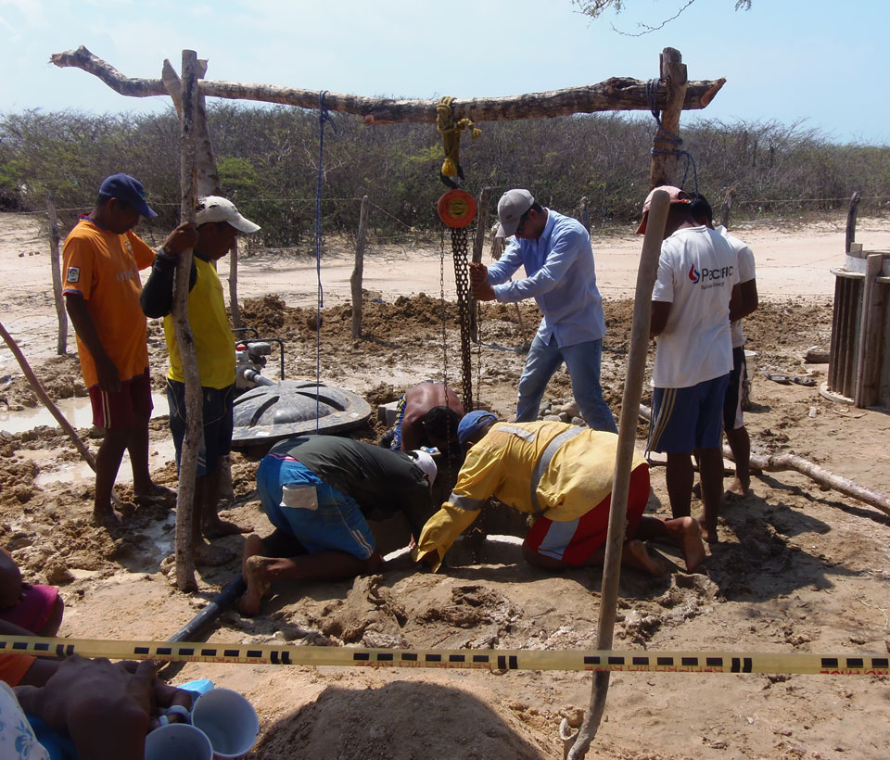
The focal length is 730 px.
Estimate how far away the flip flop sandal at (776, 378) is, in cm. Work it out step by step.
Endpoints: (764, 375), (792, 381)
Actual span ~ 28.9 cm
Span in the image = sqrt((792 - 764)**2 + (381 - 375)**2) = 29 px
Depth = focal length * actual span / span in the image = 730 * 28.9 / 29 = 727.5 cm
